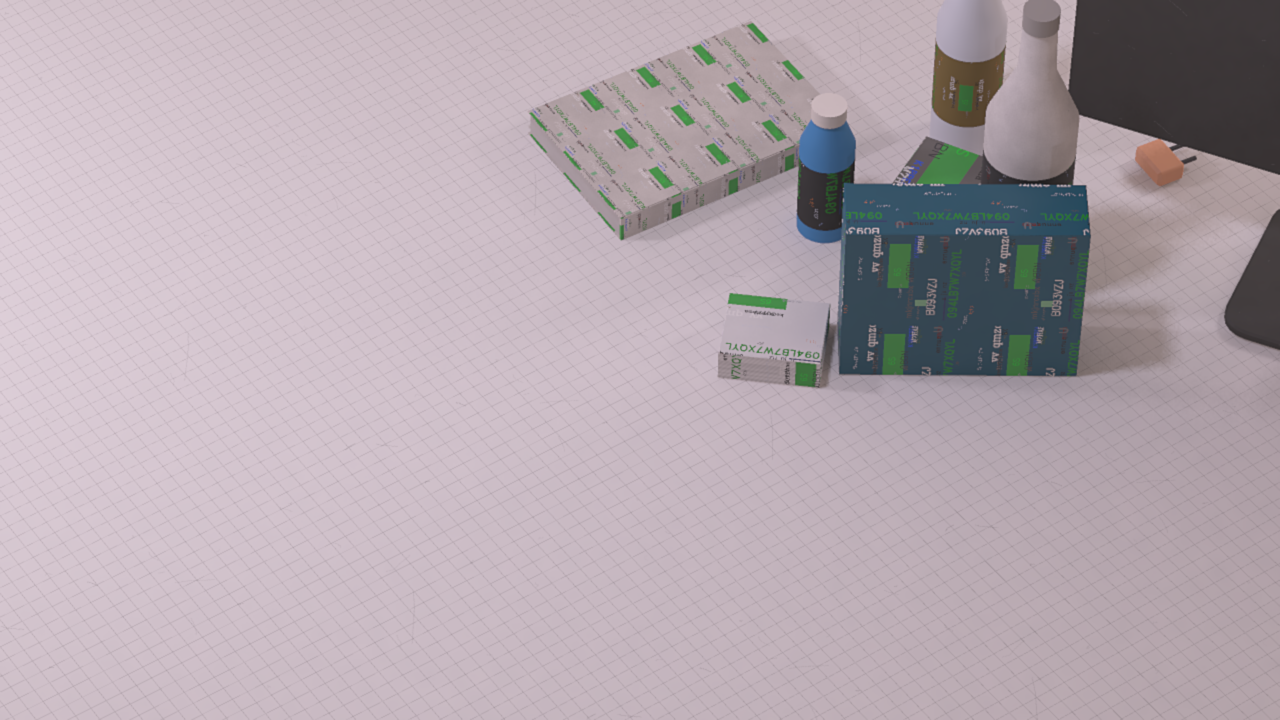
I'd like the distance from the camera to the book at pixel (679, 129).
The camera is 12.8 ft from the book at pixel (679, 129).

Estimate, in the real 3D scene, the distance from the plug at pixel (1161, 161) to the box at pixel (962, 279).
I get 1.1 ft.

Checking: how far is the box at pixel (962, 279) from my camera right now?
That's 12.0 ft.

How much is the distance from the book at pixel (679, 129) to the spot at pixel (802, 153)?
Roughly 0.5 ft in a straight line.

